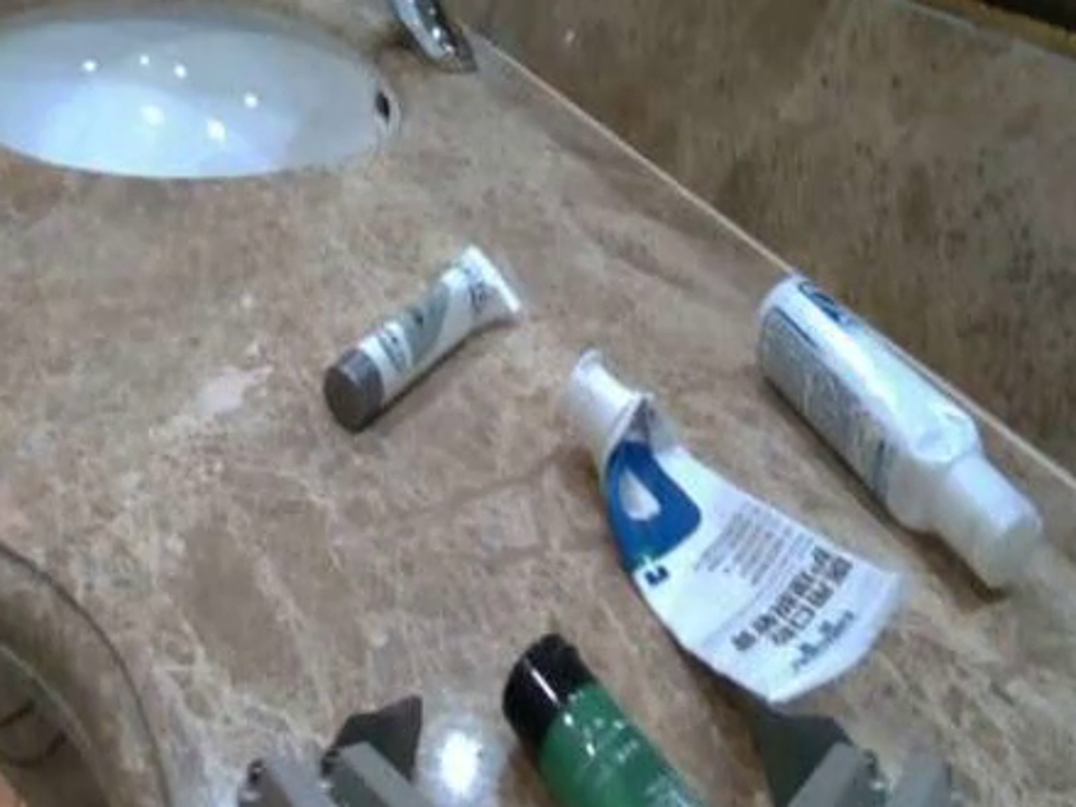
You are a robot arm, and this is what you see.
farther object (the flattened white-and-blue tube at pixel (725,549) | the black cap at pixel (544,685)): the flattened white-and-blue tube
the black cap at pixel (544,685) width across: 1.7 cm
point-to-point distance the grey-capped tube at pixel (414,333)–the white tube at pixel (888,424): 19.4 cm
